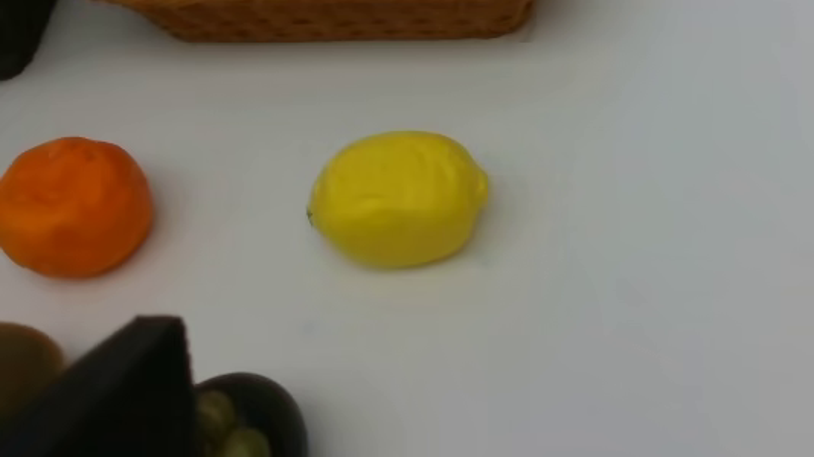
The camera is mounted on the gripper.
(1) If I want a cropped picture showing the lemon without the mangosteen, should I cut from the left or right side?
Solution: left
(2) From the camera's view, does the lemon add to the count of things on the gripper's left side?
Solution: yes
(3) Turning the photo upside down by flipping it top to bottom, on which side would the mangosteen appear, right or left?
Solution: left
